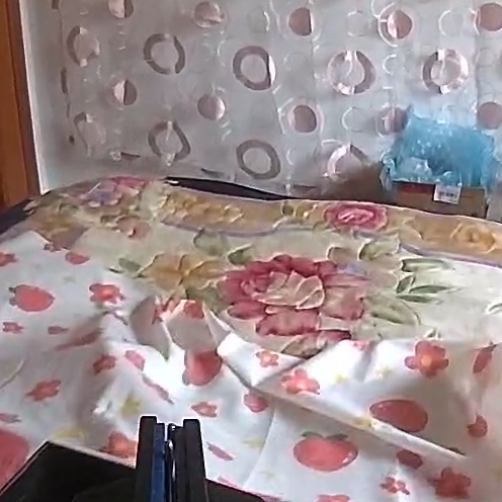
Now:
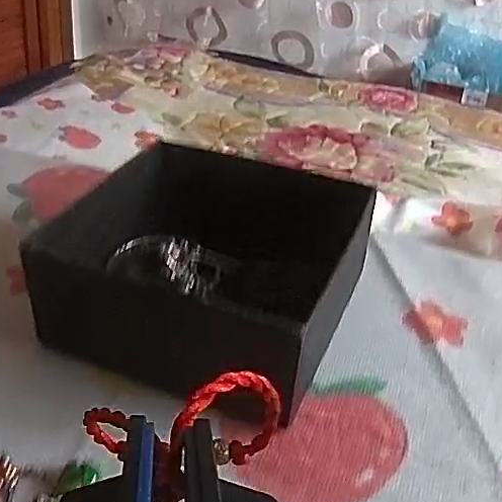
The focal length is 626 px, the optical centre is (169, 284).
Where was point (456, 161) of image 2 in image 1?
[430, 283]
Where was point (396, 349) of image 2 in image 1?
out of view
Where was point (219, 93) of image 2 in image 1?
[179, 228]
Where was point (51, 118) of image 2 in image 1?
[1, 277]
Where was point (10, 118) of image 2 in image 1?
out of view
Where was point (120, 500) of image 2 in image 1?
on the gripper
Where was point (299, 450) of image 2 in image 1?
out of view
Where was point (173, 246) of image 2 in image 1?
out of view
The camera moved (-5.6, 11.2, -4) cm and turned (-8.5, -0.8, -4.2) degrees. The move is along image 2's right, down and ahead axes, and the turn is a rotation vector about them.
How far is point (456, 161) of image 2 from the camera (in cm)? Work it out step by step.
Match in image 1: (430, 283)
Lens distortion: too large to triangulate
Estimated depth ≈ 109.6 cm
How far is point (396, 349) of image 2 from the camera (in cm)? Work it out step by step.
Match in image 1: out of view, so can't triangulate
Estimated depth ≈ 28.8 cm
